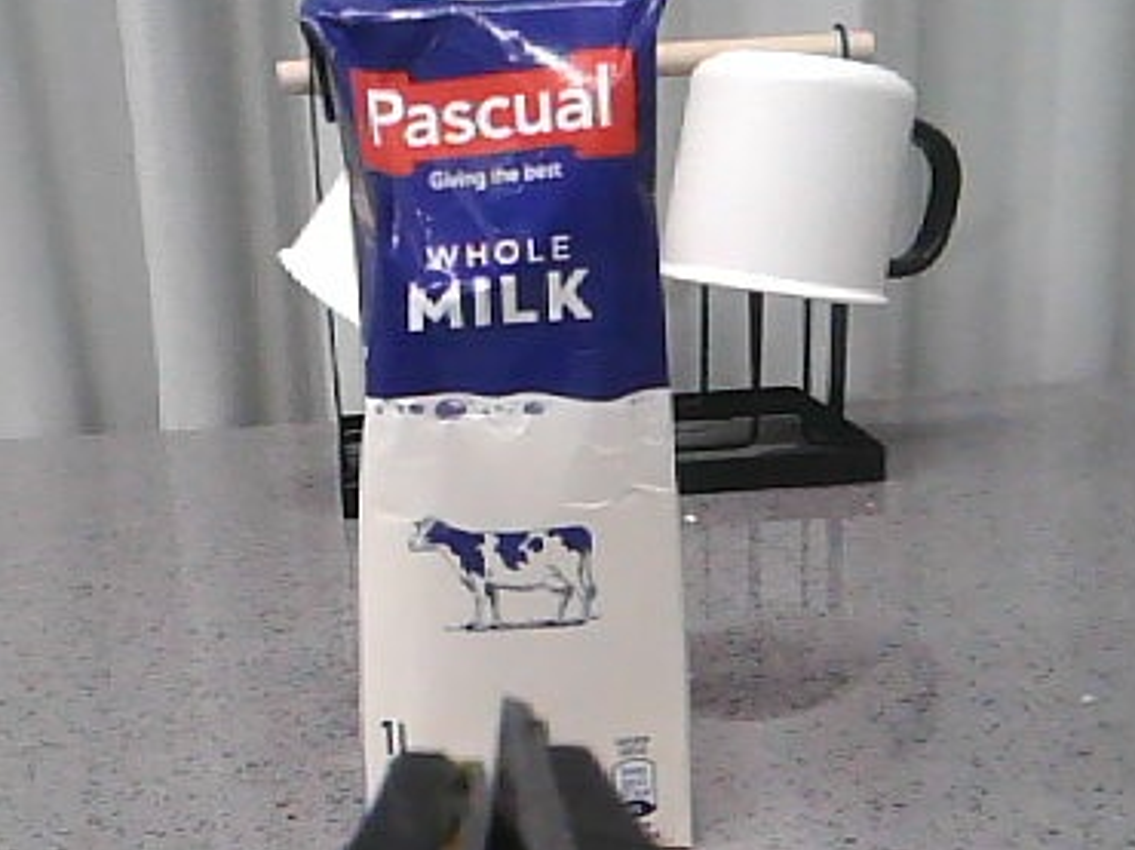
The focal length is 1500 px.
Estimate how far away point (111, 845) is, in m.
0.363
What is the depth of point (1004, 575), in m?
0.518
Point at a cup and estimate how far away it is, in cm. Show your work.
Position in the image: (796, 145)
Edge pixels: (799, 297), (833, 60)
Size in the image = √((833 − 799)² + (297 − 60)²) = 239 px
Physical size ≈ 8.7 cm
Distance from the camera = focal length × physical size / size in the image = 1500 × 8.7 / 239 = 54.6 cm
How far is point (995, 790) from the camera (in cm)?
36.9
